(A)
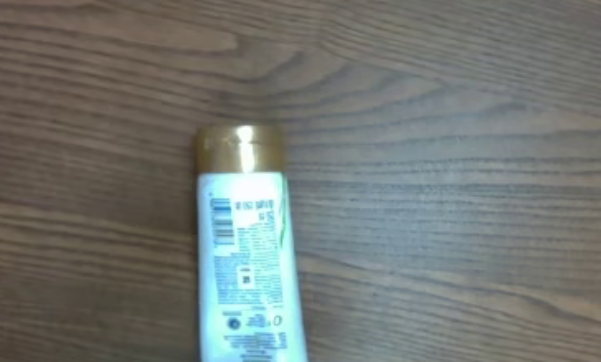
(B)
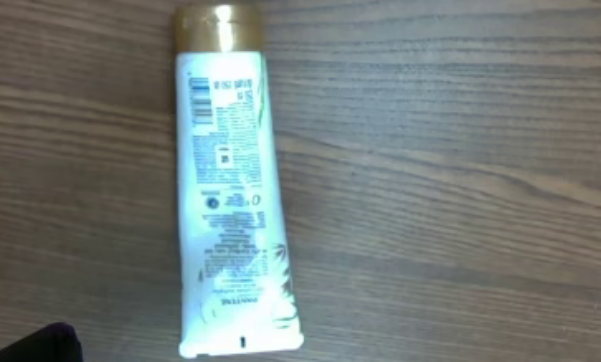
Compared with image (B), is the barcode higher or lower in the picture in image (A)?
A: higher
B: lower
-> B
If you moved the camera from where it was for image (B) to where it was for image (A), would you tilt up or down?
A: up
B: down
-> A
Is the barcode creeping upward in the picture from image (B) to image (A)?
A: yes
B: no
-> B
